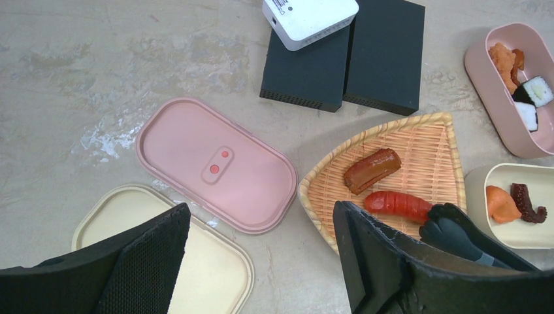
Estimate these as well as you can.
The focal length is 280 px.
Seen from the wrist camera, if the red sausage were carried over to a box held by the gripper, which way would the red sausage move, left or right?
Left.
Hit the red sausage sideways toward the nearest side edge of the frame. Which way is that, right or left?
Right.
